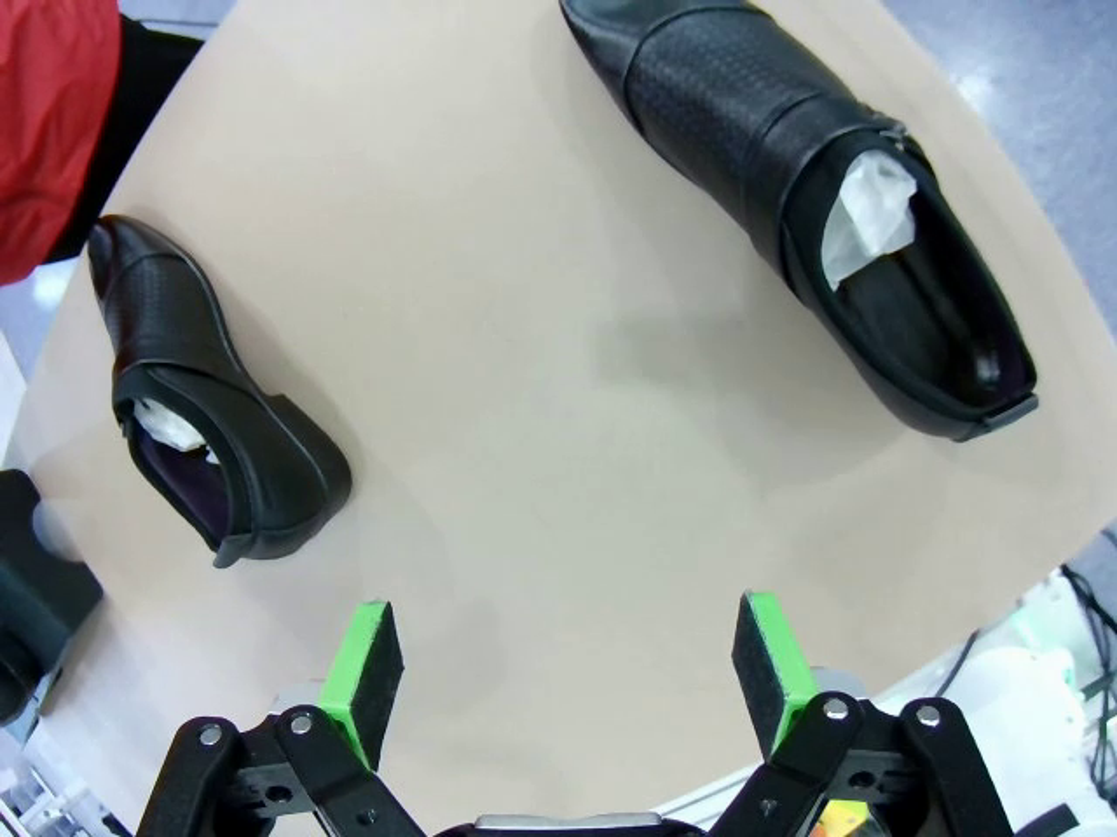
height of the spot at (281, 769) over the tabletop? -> Measured up from the tabletop, the spot at (281, 769) is at 254 millimeters.
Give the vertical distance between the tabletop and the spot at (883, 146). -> Measured up from the tabletop, the spot at (883, 146) is at 94 millimeters.
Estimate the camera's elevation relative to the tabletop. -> The camera is 308 millimeters above the tabletop.
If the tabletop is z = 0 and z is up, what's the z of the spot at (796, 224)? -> Relative to the tabletop, the height of the spot at (796, 224) is 88 millimeters.
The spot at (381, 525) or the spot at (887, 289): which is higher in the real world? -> Of the spot at (381, 525) and the spot at (887, 289), the spot at (887, 289) is higher.
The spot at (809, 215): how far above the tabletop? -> Relative to the tabletop, the height of the spot at (809, 215) is 91 millimeters.
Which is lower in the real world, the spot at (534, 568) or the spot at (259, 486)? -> The one that's lower is the spot at (534, 568).
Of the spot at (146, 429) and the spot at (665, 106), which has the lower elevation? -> Of the spot at (146, 429) and the spot at (665, 106), the spot at (665, 106) is lower.
